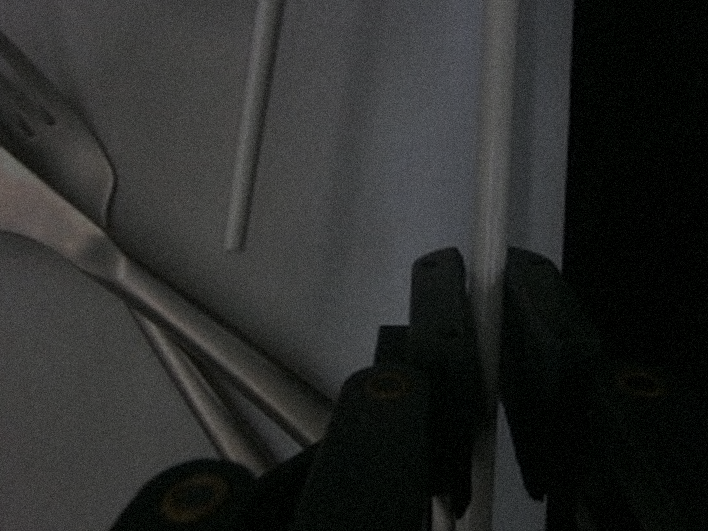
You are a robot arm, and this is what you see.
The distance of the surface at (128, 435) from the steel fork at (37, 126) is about 81 mm.
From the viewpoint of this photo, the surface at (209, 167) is 154 mm away.
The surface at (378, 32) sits 155 mm from the camera.
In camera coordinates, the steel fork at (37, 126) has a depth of 151 mm.
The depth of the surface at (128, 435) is 151 mm.
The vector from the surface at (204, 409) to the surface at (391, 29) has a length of 112 mm.
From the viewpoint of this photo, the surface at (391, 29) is 155 mm away.
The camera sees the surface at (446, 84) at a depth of 153 mm.
